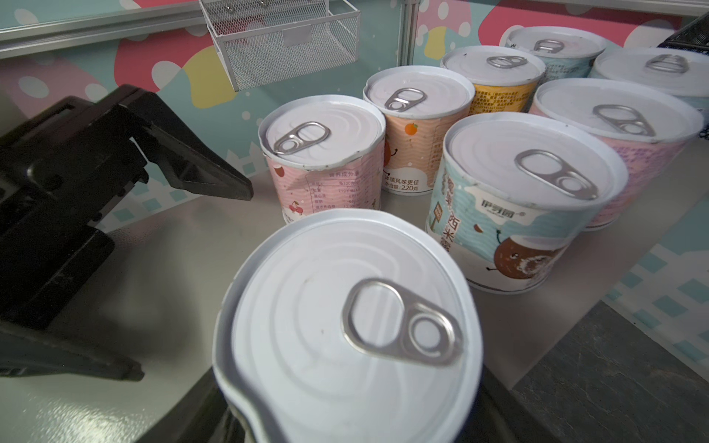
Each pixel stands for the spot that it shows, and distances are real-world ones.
- Report the point-to-point distance between the spot at (189, 371) and the spot at (257, 261).
- 8.1 centimeters.
- Report the point-to-point distance between the spot at (610, 62) and the spot at (206, 185).
- 30.6 centimeters.
- Report the point-to-point distance between the spot at (102, 122) and the spot at (493, 236).
- 20.7 centimeters.
- Give the depth of the spot at (102, 122) relative to the camera.
- 13.3 centimeters.
- Give the depth of the spot at (257, 39) relative to the camera.
- 39.1 centimeters.
- Please report the distance between the lens and the spot at (257, 261).
- 8.7 centimeters.
